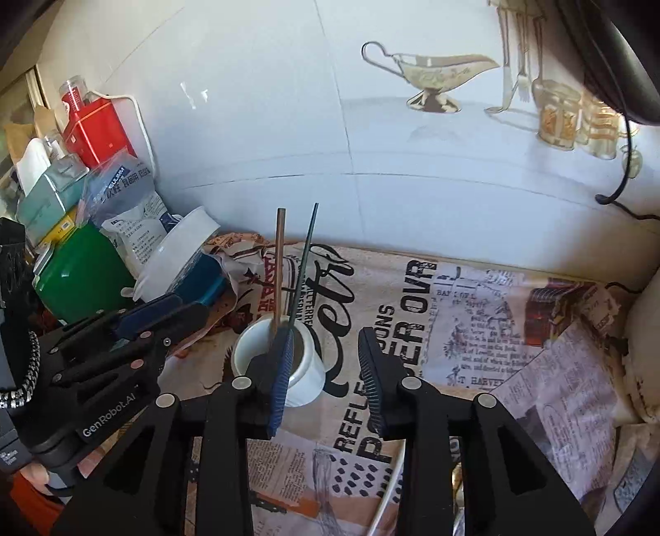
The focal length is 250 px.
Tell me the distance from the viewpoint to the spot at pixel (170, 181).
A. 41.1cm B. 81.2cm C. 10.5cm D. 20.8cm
A. 41.1cm
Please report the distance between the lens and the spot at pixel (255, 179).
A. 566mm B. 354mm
B. 354mm
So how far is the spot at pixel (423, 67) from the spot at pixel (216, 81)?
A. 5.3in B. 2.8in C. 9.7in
C. 9.7in
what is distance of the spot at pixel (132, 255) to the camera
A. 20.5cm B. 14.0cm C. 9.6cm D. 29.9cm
D. 29.9cm
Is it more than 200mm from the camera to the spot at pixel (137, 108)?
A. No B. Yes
B. Yes
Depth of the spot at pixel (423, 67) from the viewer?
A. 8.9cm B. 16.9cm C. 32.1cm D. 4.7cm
B. 16.9cm
